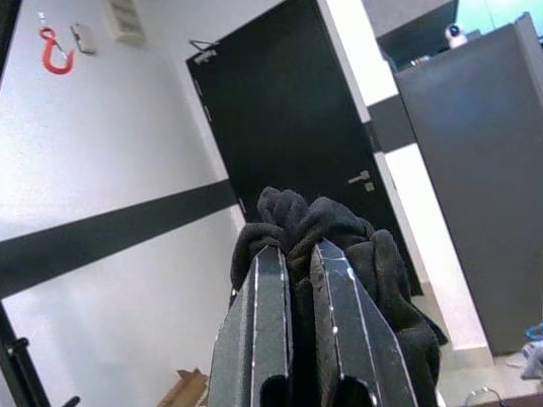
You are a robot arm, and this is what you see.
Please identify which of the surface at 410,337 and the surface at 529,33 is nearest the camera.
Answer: Pretty sure it's the surface at 410,337.
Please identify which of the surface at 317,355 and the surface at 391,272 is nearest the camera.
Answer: Pretty sure it's the surface at 317,355.
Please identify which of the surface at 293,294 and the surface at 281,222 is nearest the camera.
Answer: Pretty sure it's the surface at 293,294.
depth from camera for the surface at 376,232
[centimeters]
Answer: 11.8 cm.
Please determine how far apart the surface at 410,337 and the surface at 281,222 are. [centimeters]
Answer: They're about 4.5 cm apart.
